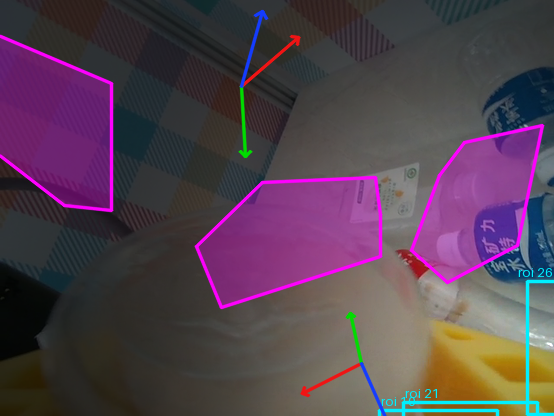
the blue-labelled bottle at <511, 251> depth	23.9 cm
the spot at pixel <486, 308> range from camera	24.9 cm
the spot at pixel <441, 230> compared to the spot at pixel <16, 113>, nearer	the spot at pixel <441, 230>
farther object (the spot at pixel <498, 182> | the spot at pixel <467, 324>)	the spot at pixel <498, 182>
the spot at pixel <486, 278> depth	28.4 cm
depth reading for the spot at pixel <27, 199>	61.4 cm
